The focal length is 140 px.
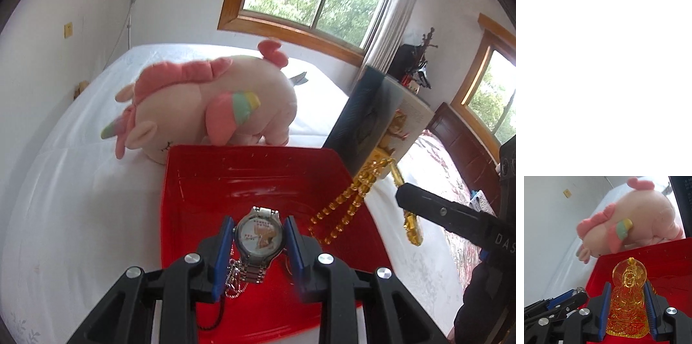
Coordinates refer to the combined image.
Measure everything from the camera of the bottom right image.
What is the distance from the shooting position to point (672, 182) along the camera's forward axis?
0.172m

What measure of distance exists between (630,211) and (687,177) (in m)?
0.163

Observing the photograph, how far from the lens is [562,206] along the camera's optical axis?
1.333 m

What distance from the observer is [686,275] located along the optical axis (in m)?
0.261

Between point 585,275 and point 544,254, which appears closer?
point 585,275

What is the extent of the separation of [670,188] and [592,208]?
1.500 meters

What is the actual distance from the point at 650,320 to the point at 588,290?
26.8cm

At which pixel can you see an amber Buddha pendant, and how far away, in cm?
(628,299), 12.5 cm

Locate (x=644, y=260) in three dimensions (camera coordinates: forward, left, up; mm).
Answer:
(331, -89, -1)

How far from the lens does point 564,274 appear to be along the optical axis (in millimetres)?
578

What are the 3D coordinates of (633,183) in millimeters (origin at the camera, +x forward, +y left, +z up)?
(298, -60, 188)

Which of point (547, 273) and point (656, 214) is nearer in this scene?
point (656, 214)

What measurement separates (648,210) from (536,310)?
1.011 ft

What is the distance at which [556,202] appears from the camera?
1.272 meters

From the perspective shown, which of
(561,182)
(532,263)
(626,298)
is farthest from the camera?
(561,182)

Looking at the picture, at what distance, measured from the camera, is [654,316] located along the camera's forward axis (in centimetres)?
7.6

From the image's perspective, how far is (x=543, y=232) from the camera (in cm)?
117.6

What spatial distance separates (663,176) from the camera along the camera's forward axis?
0.690 meters
